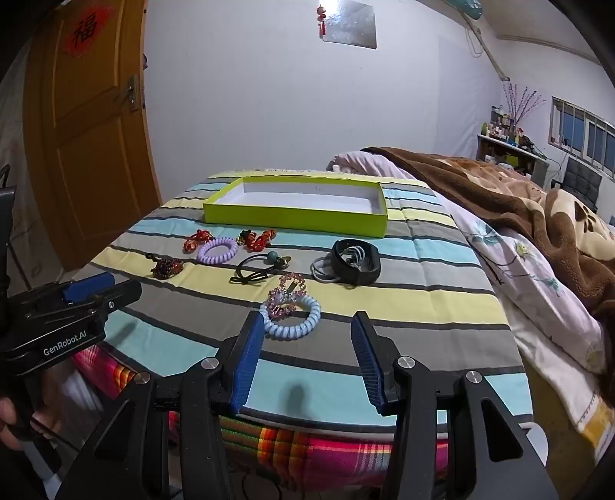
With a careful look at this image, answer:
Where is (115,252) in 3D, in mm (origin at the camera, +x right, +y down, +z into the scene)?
(-316, -10, 298)

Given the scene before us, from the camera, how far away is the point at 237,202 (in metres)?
0.429

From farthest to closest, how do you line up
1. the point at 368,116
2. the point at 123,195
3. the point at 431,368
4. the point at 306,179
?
the point at 368,116
the point at 123,195
the point at 306,179
the point at 431,368

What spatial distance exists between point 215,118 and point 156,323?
1360 mm

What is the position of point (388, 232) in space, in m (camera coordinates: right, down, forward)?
(0.117, -0.036, 0.323)

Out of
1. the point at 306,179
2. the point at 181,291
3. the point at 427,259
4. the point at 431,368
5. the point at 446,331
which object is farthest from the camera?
the point at 306,179

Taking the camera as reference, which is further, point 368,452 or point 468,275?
point 468,275

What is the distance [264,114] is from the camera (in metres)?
1.215

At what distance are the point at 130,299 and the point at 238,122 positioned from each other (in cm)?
136.6

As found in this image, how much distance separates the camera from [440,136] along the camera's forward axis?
158.7 cm

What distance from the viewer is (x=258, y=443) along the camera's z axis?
11.3 centimetres

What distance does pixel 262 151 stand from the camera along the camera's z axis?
4.412 feet

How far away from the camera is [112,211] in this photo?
3.156 feet

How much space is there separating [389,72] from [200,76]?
124.6 cm

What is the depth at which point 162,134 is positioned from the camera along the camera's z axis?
1.093 m

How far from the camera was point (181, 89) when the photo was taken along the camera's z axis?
972 mm

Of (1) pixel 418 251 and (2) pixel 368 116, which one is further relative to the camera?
(2) pixel 368 116

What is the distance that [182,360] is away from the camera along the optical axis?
15.9 cm

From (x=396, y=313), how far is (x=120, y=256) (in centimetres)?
38.7

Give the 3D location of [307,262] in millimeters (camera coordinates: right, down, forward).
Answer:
(2, 4, 271)

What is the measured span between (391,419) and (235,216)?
321mm

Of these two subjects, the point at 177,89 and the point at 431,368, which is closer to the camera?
the point at 431,368

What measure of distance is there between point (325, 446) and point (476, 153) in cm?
267.6
